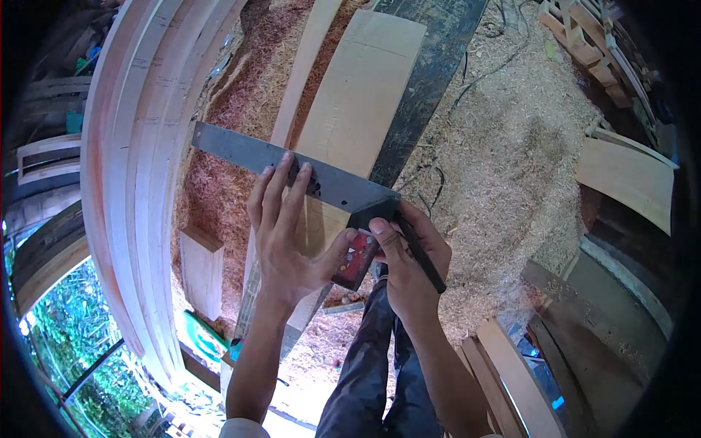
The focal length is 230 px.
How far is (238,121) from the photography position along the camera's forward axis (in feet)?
2.184

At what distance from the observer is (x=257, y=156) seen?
0.245m

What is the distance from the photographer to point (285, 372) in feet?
4.426

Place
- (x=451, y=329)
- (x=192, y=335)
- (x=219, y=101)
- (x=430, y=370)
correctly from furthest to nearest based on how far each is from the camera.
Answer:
(x=192, y=335) → (x=451, y=329) → (x=219, y=101) → (x=430, y=370)

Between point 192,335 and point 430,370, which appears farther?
point 192,335

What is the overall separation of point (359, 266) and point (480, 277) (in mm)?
802

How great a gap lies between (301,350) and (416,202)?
3.677 feet

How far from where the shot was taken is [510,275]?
29.68 inches

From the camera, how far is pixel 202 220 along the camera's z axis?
0.780m

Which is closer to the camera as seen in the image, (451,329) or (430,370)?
(430,370)

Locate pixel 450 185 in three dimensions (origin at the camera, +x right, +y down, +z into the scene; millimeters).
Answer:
(385, -125, 755)

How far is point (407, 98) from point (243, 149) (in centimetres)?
20.5

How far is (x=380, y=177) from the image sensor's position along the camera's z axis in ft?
0.857

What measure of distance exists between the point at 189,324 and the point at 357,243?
1654 mm

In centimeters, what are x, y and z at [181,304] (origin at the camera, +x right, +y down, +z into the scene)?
(-141.1, 73.0, 146.3)

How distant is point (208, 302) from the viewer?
83.5 centimetres

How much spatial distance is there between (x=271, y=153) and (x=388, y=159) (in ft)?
0.442

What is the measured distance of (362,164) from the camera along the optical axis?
22.1 centimetres

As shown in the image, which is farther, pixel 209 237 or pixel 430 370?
pixel 209 237

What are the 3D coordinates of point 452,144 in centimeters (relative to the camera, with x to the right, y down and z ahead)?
(38.2, -26.7, 70.5)

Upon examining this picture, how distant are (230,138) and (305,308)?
25.0 centimetres

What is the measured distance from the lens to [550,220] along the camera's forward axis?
2.125ft

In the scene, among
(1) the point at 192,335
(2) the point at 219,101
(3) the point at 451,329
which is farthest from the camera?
(1) the point at 192,335
